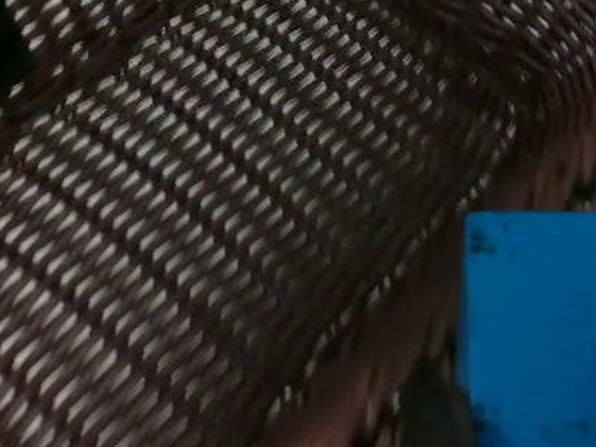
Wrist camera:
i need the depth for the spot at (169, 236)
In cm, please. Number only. 43
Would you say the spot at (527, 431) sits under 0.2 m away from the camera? Yep.
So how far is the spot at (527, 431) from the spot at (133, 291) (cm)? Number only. 34
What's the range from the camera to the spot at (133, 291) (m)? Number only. 0.42
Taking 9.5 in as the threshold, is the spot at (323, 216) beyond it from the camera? Yep.
